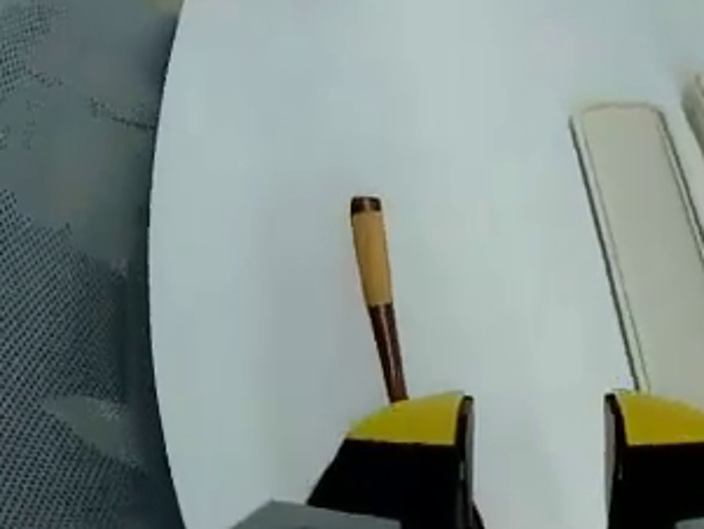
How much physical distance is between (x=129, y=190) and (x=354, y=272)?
170mm

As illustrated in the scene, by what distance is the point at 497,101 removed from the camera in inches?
10.24

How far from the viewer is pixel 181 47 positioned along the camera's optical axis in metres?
0.326

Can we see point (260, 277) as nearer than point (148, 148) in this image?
Yes

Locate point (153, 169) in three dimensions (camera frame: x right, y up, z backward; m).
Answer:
(-0.131, 0.052, -0.295)

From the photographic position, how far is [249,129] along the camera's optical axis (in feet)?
0.943

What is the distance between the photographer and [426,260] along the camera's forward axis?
24.0cm

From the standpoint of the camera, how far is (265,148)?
280 mm

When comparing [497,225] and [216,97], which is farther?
[216,97]

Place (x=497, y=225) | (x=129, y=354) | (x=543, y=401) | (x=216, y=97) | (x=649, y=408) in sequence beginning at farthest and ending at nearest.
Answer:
(x=216, y=97)
(x=129, y=354)
(x=497, y=225)
(x=543, y=401)
(x=649, y=408)

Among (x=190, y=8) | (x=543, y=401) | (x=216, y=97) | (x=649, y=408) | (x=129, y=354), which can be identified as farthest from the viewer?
(x=190, y=8)

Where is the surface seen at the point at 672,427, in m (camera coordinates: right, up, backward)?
(0.063, -0.038, -0.084)

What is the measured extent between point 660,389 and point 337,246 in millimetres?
172

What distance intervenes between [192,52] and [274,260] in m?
0.175

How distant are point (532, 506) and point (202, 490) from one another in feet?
0.520

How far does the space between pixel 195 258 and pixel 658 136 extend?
0.270 metres

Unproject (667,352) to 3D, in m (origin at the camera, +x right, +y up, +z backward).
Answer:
(0.144, -0.048, -0.197)

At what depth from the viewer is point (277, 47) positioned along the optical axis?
12.05 inches

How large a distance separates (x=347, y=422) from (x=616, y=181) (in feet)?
0.604

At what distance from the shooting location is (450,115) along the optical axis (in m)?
0.263

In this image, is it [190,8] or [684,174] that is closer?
[684,174]

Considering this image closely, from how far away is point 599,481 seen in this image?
189 millimetres

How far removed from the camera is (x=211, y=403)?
0.240 meters
